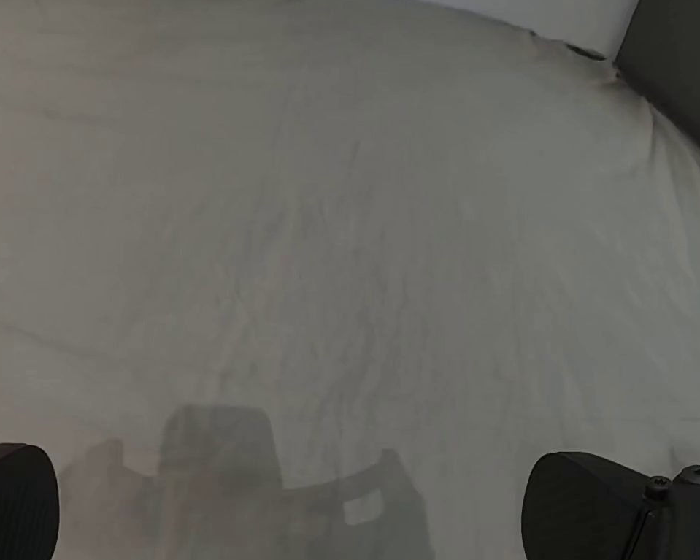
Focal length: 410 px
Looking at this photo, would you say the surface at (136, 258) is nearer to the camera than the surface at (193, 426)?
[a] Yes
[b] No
b

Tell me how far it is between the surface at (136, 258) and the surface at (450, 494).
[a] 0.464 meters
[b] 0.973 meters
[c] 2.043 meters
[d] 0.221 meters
d

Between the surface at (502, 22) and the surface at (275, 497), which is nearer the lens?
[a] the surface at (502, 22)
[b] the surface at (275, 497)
b

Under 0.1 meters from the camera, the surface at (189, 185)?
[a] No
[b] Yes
a

